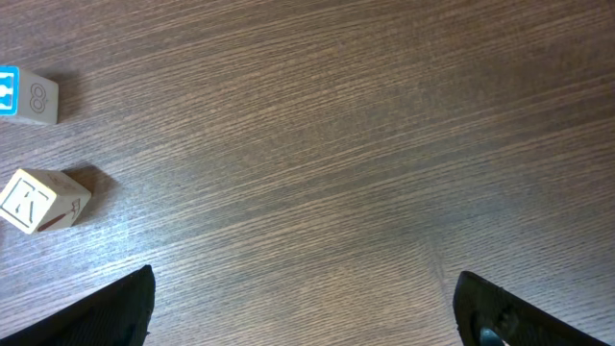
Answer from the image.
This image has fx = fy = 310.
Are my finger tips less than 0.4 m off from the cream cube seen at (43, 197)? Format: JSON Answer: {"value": true}
